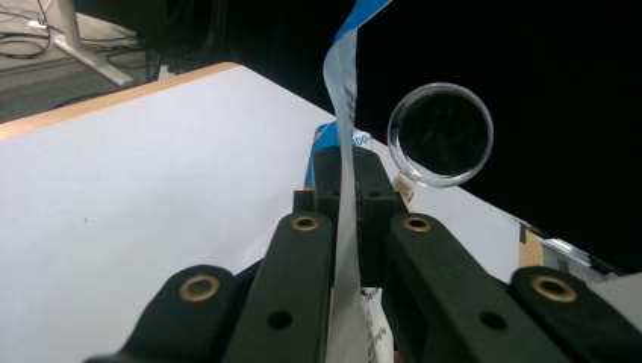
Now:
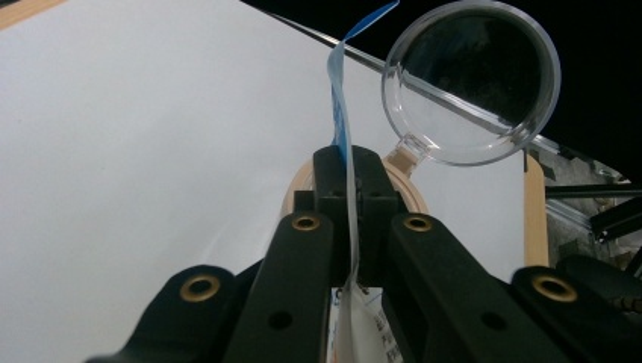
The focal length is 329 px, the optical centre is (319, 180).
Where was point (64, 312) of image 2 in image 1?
[151, 268]
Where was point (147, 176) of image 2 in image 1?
[218, 194]
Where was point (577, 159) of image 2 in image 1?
[612, 274]
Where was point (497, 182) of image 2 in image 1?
[495, 243]
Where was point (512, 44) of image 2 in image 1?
[469, 110]
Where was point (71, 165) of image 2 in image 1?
[170, 179]
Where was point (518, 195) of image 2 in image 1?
[514, 257]
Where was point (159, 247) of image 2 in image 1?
[220, 240]
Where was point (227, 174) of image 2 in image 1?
[274, 202]
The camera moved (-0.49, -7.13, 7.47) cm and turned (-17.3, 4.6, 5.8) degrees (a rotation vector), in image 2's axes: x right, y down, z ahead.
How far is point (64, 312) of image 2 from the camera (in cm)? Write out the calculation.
Same point in image 1: (151, 268)
Lens distortion: small
Without the rotation = (151, 268) rotated by (17.3, -4.6, -5.8) degrees = (129, 186)
Disparity in y = 186 − 312 = -126 px
Pixels from centre = 186 − 180 = 6 px
Depth = (focal length × move down − pixels from centre × move ahead) / disparity = (329 × (-7.13) − 6 × 7.47) / (-126) = (-2345.77 − 44.82) / (-126) = -2390.59 / (-126) = 19.0 cm
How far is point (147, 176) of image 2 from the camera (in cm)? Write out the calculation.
Same point in image 1: (218, 194)
Lens distortion: small
Without the rotation = (218, 194) rotated by (17.3, -4.6, -5.8) degrees = (182, 104)
Disparity in y = 104 − 176 = -72 px
Pixels from centre = 104 − 180 = -76 px
Depth = (focal length × move down − pixels from centre × move ahead) / disparity = (329 × (-7.13) − (-76) × 7.47) / (-72) = (-2345.77 − (-567.72)) / (-72) = -1778.05 / (-72) = 24.7 cm
